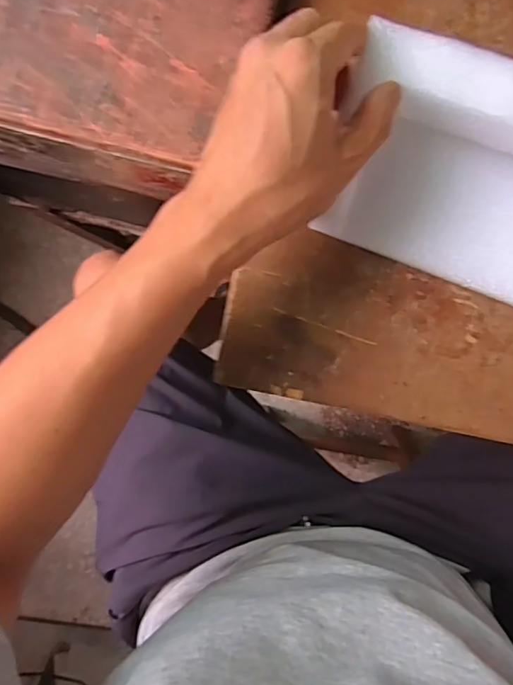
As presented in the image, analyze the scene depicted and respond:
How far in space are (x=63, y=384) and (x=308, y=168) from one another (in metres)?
0.158

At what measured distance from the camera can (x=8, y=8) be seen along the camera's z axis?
341 millimetres

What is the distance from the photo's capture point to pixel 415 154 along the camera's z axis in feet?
1.107

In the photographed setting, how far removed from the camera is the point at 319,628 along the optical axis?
0.284 m

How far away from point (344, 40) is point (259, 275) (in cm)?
14.6

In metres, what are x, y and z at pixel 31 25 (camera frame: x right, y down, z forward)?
(-0.130, -0.184, 0.341)

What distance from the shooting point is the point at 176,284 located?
0.867ft

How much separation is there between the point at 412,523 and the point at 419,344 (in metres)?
0.222

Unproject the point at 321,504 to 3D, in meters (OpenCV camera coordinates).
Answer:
(0.062, 0.153, 0.487)

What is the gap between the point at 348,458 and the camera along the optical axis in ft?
3.778

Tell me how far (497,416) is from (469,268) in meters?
0.104

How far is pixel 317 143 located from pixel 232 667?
0.257 m

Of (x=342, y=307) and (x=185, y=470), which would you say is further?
(x=185, y=470)

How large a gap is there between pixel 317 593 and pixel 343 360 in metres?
0.149

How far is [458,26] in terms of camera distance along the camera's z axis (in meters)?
0.351

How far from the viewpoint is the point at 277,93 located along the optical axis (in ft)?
0.825

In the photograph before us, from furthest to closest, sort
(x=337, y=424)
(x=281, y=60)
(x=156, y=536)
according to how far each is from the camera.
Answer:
(x=337, y=424) → (x=156, y=536) → (x=281, y=60)

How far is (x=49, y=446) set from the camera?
271 millimetres

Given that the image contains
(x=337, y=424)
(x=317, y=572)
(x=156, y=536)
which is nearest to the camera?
(x=317, y=572)

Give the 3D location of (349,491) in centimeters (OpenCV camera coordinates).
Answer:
(9.3, 14.8, 51.0)

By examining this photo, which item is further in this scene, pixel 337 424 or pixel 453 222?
pixel 337 424

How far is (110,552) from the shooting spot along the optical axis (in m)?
0.490

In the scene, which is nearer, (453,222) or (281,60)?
(281,60)
